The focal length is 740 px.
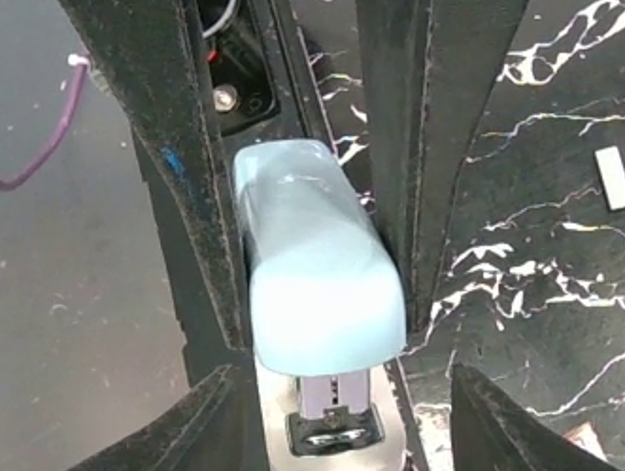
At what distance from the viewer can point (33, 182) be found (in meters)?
0.577

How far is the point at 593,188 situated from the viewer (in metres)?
0.422

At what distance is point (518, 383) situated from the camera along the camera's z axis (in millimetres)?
410

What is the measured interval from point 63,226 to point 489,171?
0.312m

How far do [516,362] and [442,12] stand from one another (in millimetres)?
337

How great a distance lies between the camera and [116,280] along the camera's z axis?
0.527 m

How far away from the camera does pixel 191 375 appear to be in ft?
1.599

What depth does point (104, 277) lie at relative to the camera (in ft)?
1.744

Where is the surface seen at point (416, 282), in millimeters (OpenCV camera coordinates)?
(20, 9, 141)

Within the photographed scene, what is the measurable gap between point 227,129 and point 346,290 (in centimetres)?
40.3

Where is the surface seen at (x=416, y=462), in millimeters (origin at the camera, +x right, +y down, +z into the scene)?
(60, 132, 421)

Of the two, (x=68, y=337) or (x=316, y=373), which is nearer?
(x=316, y=373)

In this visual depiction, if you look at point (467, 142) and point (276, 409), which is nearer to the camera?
point (467, 142)

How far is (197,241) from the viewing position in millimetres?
131

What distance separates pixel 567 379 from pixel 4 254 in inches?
16.34

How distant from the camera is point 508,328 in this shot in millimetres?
420

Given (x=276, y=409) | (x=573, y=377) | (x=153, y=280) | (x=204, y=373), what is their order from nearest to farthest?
1. (x=276, y=409)
2. (x=573, y=377)
3. (x=204, y=373)
4. (x=153, y=280)

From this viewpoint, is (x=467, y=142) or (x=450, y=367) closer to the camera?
(x=467, y=142)

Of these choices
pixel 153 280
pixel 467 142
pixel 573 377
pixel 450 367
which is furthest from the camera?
pixel 153 280

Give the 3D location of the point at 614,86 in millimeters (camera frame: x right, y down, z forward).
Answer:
(179, -88, 433)

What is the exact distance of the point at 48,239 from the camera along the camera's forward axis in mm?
558

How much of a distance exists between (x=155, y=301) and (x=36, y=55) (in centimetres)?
23.8

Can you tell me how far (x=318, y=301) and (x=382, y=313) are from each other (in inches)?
0.48
